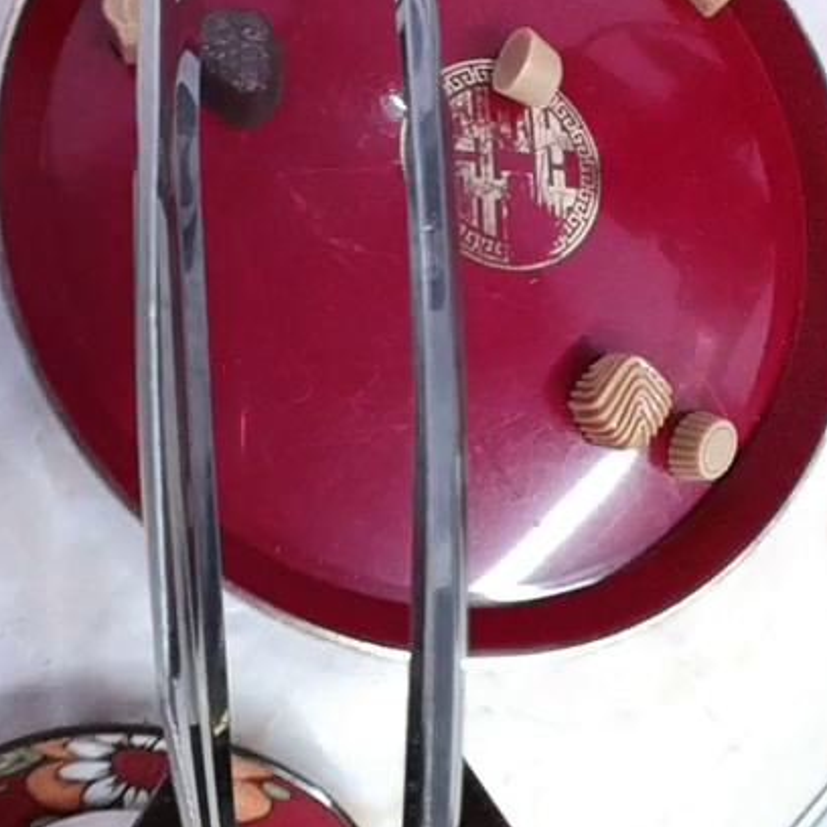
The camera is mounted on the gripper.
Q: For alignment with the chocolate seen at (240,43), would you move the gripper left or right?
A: Left
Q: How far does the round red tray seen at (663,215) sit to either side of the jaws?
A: 12.3 cm right
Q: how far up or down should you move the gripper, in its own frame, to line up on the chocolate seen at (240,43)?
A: 10.0 cm up
